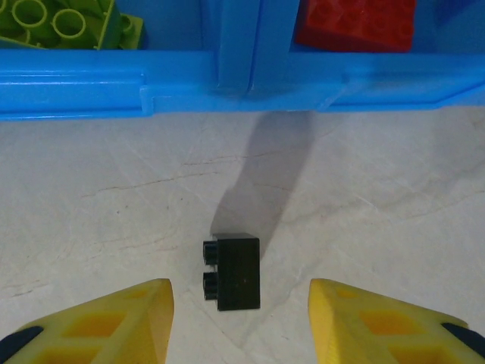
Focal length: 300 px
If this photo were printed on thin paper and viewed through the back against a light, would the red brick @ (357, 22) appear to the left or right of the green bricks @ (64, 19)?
left

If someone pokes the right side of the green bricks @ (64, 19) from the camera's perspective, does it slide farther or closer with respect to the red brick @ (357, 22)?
farther

